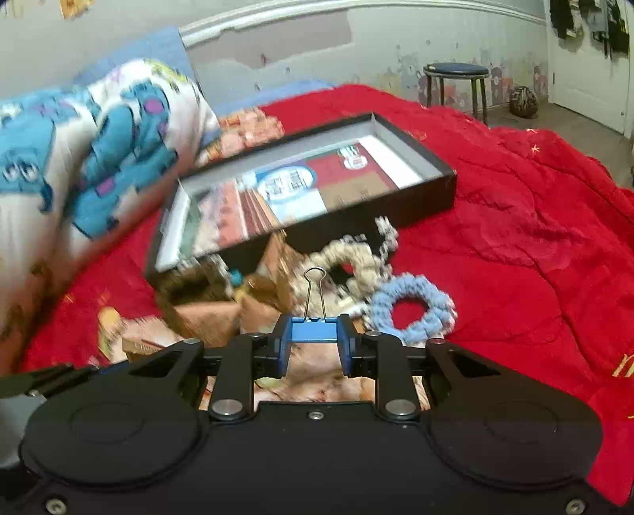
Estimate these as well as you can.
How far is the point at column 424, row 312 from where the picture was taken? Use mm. 205 millimetres
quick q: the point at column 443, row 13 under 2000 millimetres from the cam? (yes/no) yes
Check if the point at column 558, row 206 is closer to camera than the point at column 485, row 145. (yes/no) yes
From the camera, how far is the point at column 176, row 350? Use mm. 81 millimetres
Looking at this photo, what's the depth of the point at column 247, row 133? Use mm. 579 millimetres
